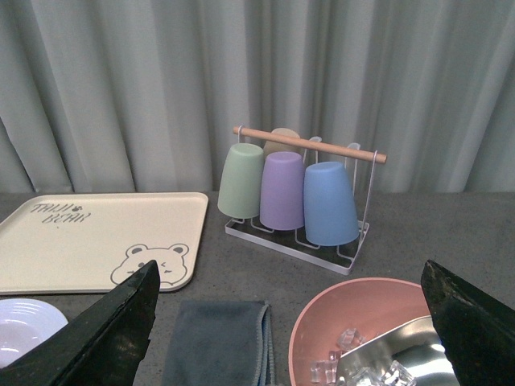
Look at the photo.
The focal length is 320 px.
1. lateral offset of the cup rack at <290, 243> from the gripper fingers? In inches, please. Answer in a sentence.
Seen from the wrist camera, the cup rack at <290, 243> is offset from the fingertips by 1.8 in to the right.
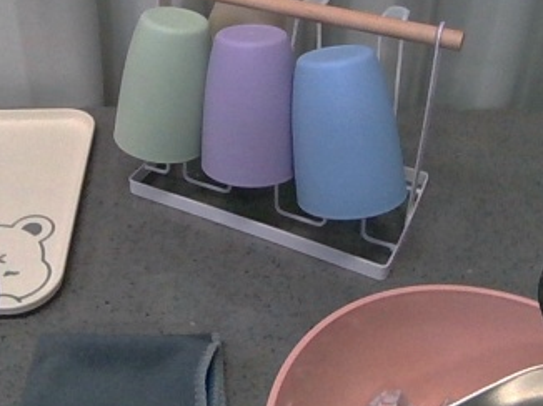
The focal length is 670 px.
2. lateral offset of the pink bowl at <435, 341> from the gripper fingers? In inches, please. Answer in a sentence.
Seen from the wrist camera, the pink bowl at <435, 341> is offset from the fingertips by 4.5 in to the right.
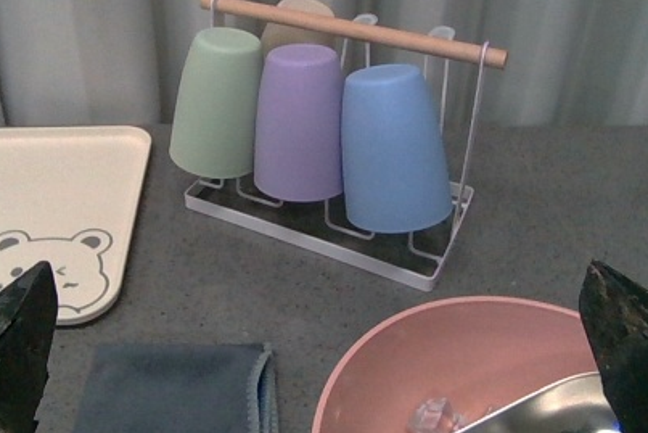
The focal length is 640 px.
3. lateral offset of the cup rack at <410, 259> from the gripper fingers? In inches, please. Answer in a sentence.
Seen from the wrist camera, the cup rack at <410, 259> is offset from the fingertips by 4.5 in to the right.
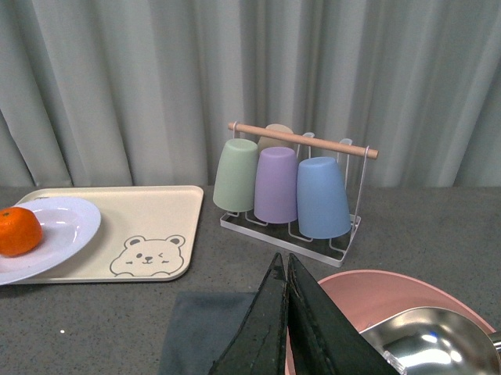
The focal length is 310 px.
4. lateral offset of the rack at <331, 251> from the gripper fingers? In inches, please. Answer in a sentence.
Seen from the wrist camera, the rack at <331, 251> is offset from the fingertips by 4.8 in to the right.
